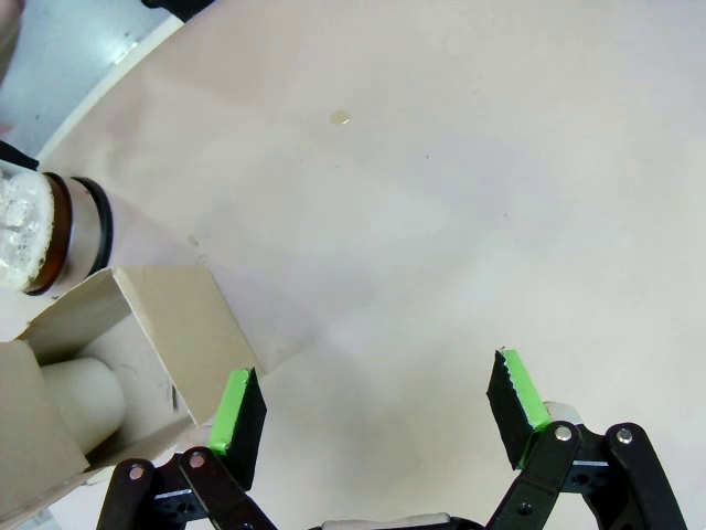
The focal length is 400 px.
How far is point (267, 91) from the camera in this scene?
256 millimetres

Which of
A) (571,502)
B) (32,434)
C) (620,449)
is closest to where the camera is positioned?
(620,449)

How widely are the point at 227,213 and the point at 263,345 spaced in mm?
89

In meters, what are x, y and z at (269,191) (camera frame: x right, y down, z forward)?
(-0.054, -0.051, 0.252)

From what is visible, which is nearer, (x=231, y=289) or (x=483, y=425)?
(x=483, y=425)

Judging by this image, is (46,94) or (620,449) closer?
(620,449)

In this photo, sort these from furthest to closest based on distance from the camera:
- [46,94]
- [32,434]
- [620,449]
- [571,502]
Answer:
1. [46,94]
2. [571,502]
3. [32,434]
4. [620,449]

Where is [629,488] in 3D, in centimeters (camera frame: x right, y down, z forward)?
(6.3, 5.0, 6.6)

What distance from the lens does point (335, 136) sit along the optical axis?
0.247 m

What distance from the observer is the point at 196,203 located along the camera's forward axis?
259 mm

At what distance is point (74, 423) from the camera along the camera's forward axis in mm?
191

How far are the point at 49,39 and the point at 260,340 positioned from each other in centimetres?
243.7

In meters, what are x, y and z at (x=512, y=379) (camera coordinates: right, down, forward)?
(0.048, 0.032, 0.111)

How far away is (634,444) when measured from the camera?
0.075 meters

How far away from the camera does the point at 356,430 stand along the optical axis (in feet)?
0.776

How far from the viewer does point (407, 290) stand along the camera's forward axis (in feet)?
0.776

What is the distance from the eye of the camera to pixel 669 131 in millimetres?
214

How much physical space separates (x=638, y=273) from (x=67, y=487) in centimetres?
35.6

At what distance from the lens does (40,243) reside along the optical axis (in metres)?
0.201

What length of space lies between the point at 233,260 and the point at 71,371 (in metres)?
0.140

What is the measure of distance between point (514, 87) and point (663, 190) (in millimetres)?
127

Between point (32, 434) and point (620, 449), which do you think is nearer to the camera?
point (620, 449)

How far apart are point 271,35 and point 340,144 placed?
0.353 ft
